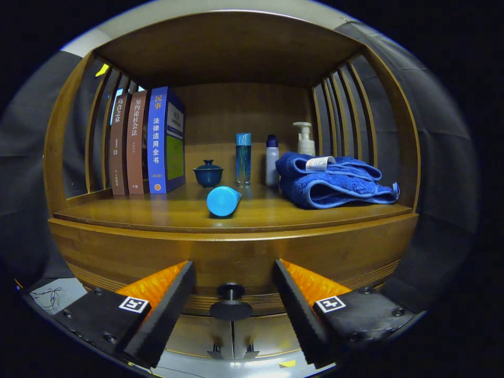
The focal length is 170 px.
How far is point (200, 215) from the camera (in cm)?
18.4
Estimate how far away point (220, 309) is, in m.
0.106
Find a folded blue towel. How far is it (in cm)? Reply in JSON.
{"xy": [331, 184], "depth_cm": 18.6}
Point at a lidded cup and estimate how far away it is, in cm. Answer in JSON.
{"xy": [208, 174], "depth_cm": 37.7}
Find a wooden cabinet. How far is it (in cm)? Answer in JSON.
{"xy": [231, 252], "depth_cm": 13.6}
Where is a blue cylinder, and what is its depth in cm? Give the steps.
Location: (223, 200)
Endpoints: (207, 195), (236, 208)
Span in the image = sqrt((236 - 207)**2 + (208 - 195)**2) = 32 px
Actual span ~ 3.3 cm
Depth = focal length * actual span / span in the image = 170 * 3.3 / 32 = 17.5 cm
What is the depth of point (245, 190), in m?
0.347
